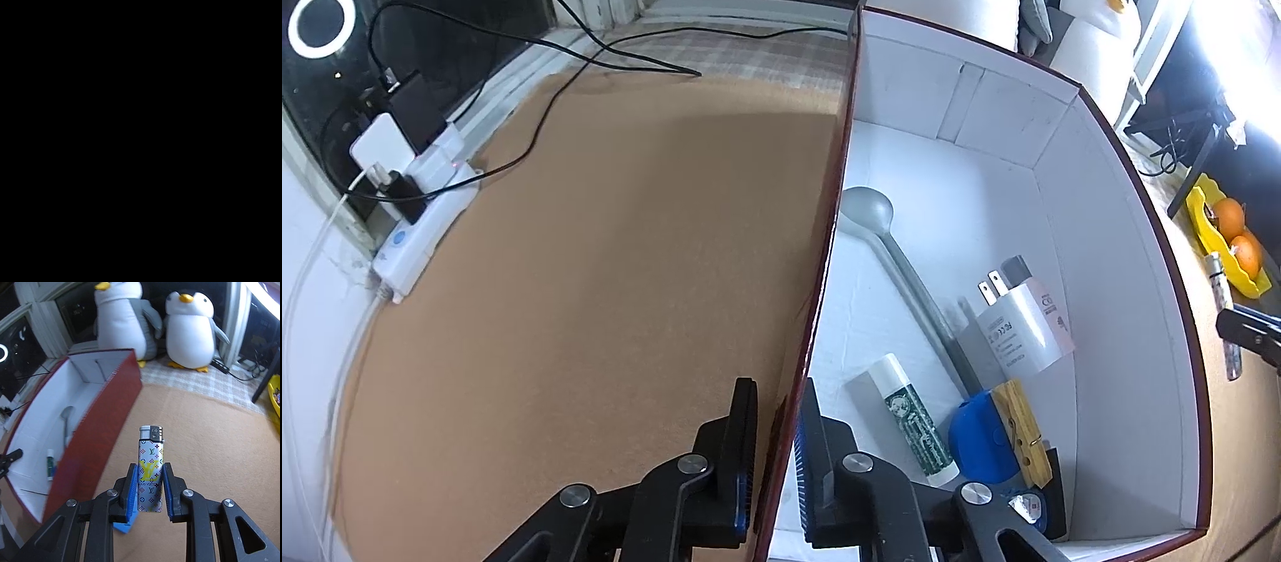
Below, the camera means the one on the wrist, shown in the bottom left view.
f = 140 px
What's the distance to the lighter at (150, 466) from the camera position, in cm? 11.1cm
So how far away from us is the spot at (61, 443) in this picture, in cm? 26.4cm
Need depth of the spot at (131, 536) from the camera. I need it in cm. 15.3cm
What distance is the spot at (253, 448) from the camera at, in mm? 186mm
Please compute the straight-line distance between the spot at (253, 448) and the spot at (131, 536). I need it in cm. 26.4cm
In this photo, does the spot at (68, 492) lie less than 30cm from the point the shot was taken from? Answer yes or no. Yes
